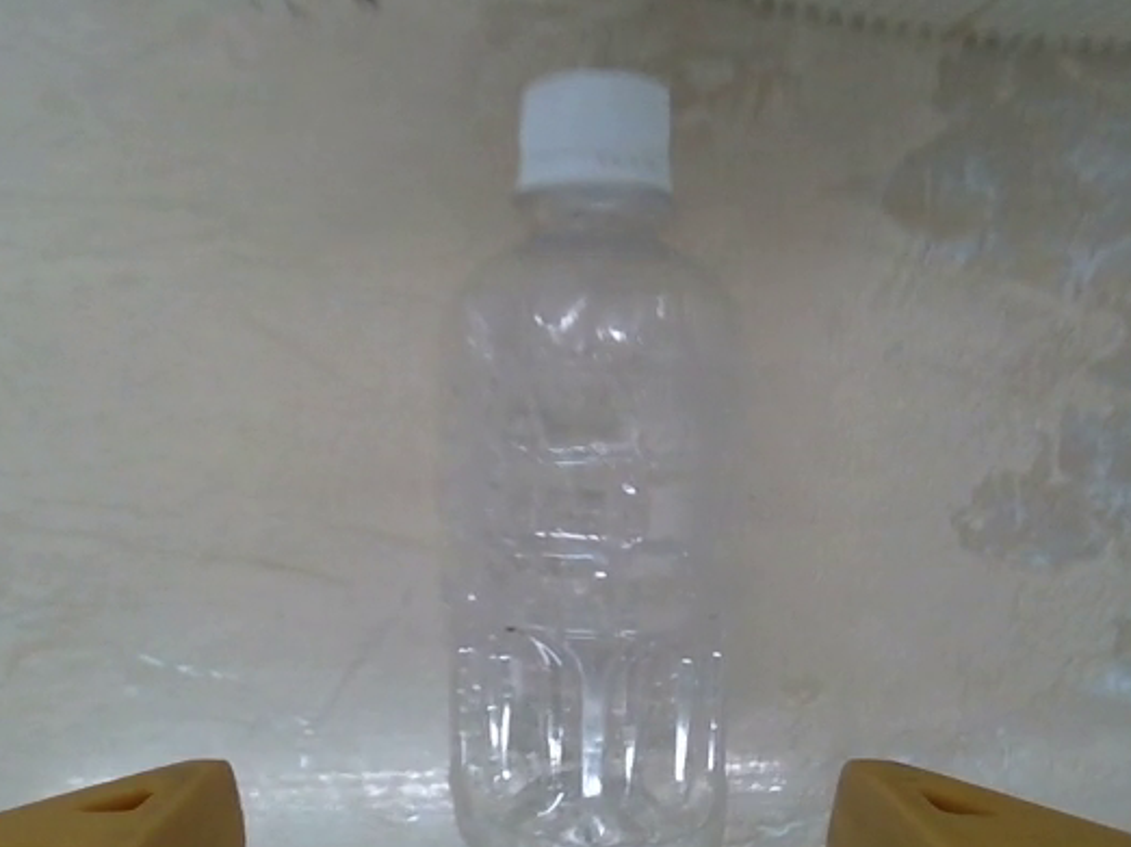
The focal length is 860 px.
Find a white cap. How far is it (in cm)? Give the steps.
Location: (594, 128)
Opposite edges: (521, 131), (670, 131)
Size in pixels = 670 - 521 = 149 px
Physical size: about 3.1 cm
Distance = focal length * physical size / size in pixels = 860 * 3.1 / 149 = 17.9 cm
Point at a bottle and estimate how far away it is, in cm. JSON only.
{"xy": [586, 442], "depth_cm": 17.6}
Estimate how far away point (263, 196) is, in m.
0.206
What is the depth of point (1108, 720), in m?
0.222
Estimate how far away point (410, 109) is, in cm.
20.2
